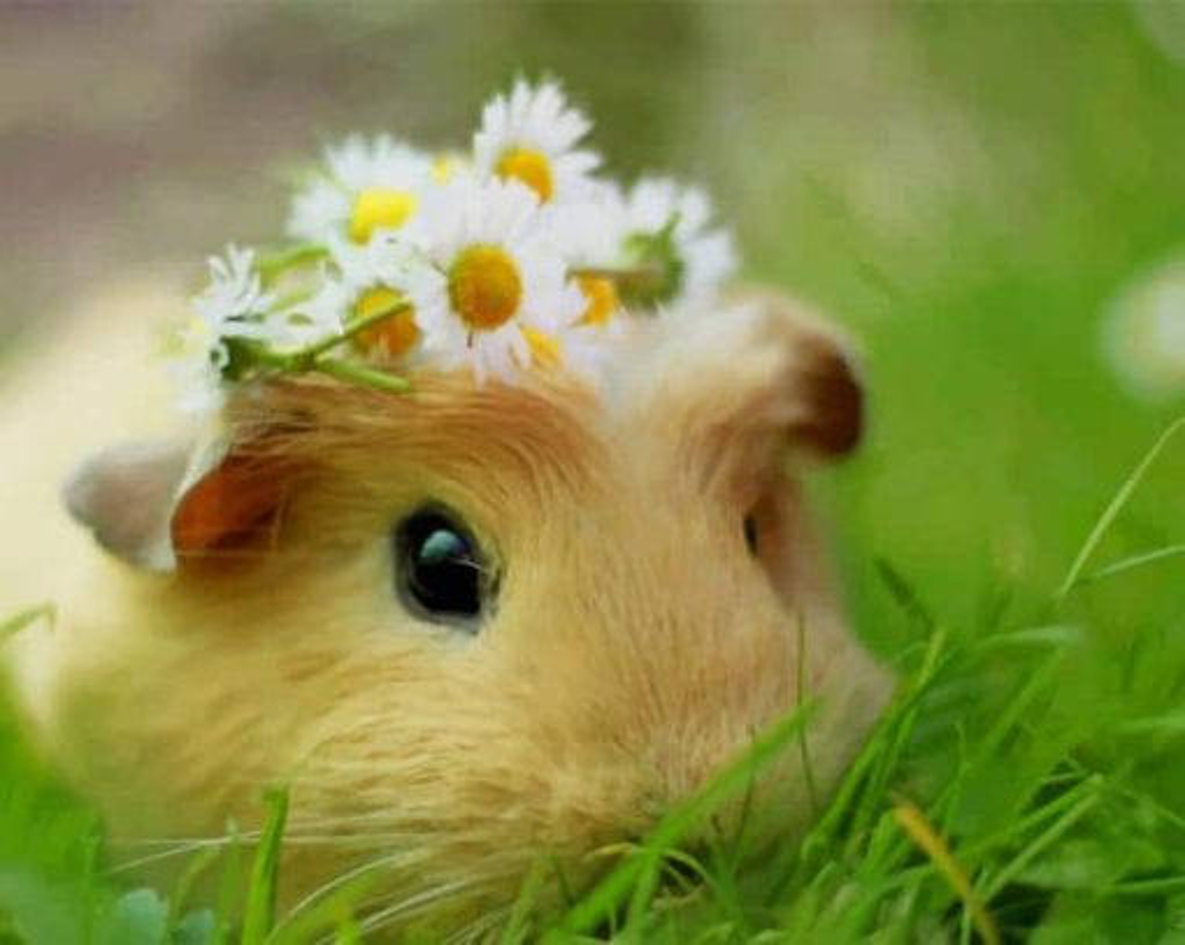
Estimate the camera's range to the flower crown. No need to be exact.
Answer:
Around 34cm
Depth to the white daisy at (x=491, y=282), please. No need to be exact.
Answer:
Around 34cm
I want to know how far the surface at (x=602, y=637) is from the camera. No need to be exact.
Answer:
Around 33cm
what is distance of the surface at (x=870, y=753) to the camera
No need to be exact.
Answer:
Around 33cm
distance from camera to the surface at (x=31, y=688)? No need to be exact.
Answer:
Around 38cm
how far away is the surface at (x=263, y=711) from the camera in this shot
No need to be exact.
Answer:
Around 35cm
Estimate the true distance between the surface at (x=870, y=753) and the flower crown at (x=454, y=263). No need to be exact.
Answer:
Around 6cm
